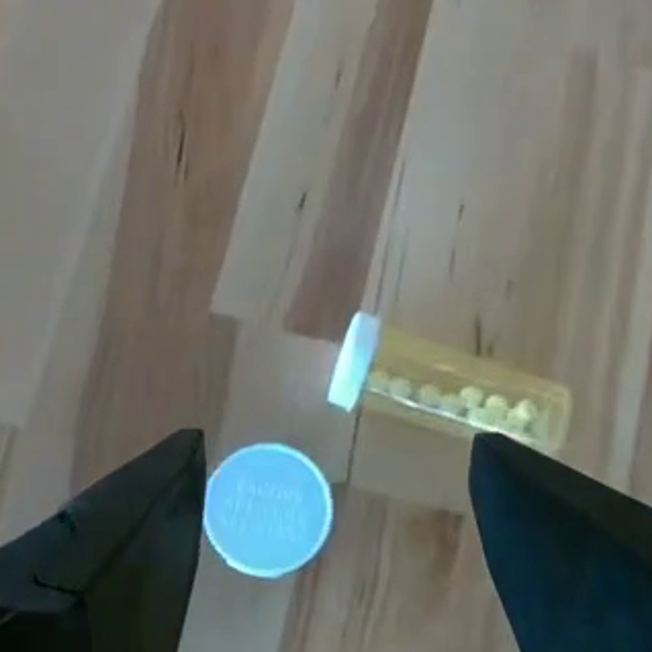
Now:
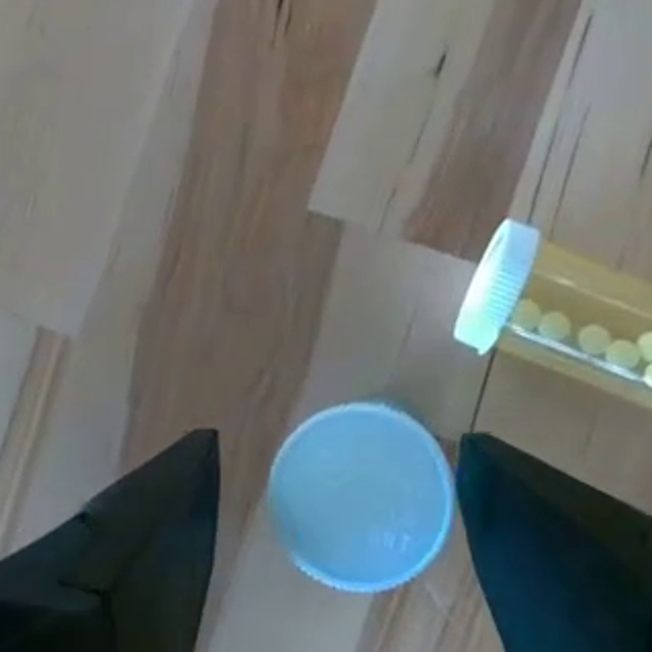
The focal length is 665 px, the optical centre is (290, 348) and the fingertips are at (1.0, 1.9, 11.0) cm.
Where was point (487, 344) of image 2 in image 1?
[353, 404]
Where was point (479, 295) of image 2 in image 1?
[344, 368]
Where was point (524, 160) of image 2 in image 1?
[368, 268]
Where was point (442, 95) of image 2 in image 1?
[305, 223]
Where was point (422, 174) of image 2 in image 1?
[295, 282]
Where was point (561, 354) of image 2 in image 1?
[408, 408]
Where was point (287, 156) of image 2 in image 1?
[191, 272]
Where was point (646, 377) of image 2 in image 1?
[469, 419]
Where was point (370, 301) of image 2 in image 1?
[263, 379]
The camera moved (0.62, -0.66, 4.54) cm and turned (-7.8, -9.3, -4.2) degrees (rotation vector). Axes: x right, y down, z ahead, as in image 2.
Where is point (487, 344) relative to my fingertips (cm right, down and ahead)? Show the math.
Match in image 1: (353, 404)
Lens distortion: small
Corrected for the turn = (353, 404) rotated by (7.8, 9.3, 4.2) degrees = (463, 322)
Disparity in x = 463 − 487 = -24 px
Pixels from centre = 463 − 290 = 173 px
Depth = (focal length × move right − pixels from centre × move ahead) / disparity = (665 × 0.62 − 173 × 4.54) / (-24) = (412.3 − 785.42) / (-24) = -373.12 / (-24) = 15.5 cm
Right of the camera = (x − centre x) × depth / focal length = (487 − 290) × 15.5 / 665 = 4.6 cm
Down from the camera = (y − centre y) × depth / focal length = (344 − 348) × 15.5 / 665 = -0.1 cm
Offset = (right, down, depth) − fingertips = (4.6, -0.1, 15.5) − (1.0, 1.9, 11.0) = (3.6, -2.0, 4.5) cm
Between the fingers? no
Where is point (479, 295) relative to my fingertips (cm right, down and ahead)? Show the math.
Match in image 1: (344, 368)
Lens distortion: small
Corrected for the turn = (344, 368) rotated by (7.8, 9.3, 4.2) degrees = (457, 284)
Disparity in x = 457 − 479 = -22 px
Pixels from centre = 457 − 290 = 167 px
Depth = (focal length × move right − pixels from centre × move ahead) / disparity = (665 × 0.62 − 167 × 4.54) / (-22) = (412.3 − 758.18) / (-22) = -345.88 / (-22) = 15.7 cm
Right of the camera = (x − centre x) × depth / focal length = (479 − 290) × 15.7 / 665 = 4.5 cm
Down from the camera = (y − centre y) × depth / focal length = (295 − 348) × 15.7 / 665 = -1.3 cm
Offset = (right, down, depth) − fingertips = (4.5, -1.3, 15.7) − (1.0, 1.9, 11.0) = (3.5, -3.2, 4.7) cm
Between the fingers? no
